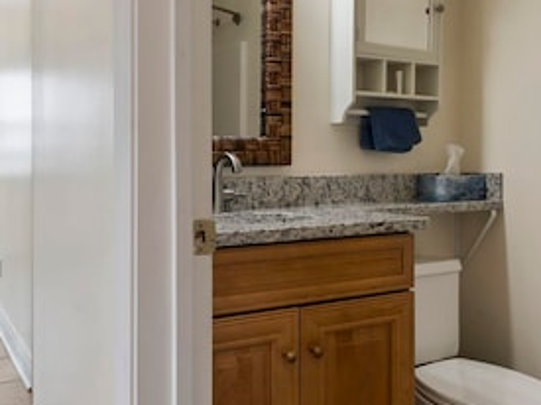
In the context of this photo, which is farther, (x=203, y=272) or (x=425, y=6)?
(x=425, y=6)

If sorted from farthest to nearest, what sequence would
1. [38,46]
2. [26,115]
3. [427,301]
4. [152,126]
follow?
[26,115]
[427,301]
[38,46]
[152,126]

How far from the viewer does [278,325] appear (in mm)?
1424

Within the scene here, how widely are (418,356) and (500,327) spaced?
1.46ft

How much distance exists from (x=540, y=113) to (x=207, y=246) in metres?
1.66

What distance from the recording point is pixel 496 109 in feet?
7.56

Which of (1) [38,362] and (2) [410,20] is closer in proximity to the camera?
(1) [38,362]

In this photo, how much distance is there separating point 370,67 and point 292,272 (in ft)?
3.36

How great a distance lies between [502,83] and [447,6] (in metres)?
0.39

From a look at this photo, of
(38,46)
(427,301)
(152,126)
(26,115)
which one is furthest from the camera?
(26,115)

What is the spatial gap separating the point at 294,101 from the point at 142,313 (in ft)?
4.29

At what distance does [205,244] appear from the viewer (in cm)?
93

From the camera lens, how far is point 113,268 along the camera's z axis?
100 centimetres

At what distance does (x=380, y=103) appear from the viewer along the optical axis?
221cm

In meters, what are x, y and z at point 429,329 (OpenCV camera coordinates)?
(0.55, 0.44, 2.10)

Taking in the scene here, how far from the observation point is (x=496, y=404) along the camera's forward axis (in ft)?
5.72

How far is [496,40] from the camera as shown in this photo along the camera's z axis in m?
2.29

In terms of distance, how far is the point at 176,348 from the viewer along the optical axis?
91cm

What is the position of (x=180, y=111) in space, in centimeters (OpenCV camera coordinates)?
(-14, -14, 89)

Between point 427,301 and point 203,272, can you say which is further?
point 427,301

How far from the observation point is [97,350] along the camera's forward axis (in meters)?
1.13

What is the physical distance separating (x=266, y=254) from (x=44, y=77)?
752 mm

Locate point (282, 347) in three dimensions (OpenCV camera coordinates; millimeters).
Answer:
(24, 344, 1430)
